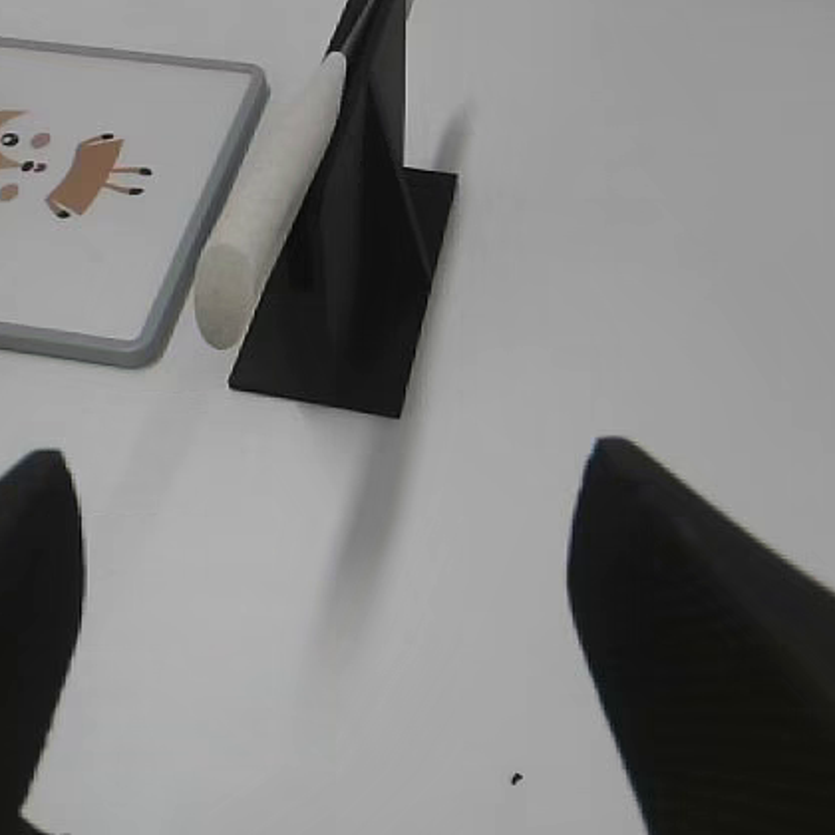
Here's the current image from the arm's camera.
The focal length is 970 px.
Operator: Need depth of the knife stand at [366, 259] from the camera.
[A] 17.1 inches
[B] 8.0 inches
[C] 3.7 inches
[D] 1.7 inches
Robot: A
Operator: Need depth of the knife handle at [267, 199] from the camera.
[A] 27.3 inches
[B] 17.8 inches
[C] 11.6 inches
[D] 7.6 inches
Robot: C
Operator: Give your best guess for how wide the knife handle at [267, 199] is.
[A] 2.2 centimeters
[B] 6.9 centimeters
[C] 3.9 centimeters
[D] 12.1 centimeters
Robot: A
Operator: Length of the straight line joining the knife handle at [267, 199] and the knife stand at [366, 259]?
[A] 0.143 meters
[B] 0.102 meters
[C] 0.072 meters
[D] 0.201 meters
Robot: A
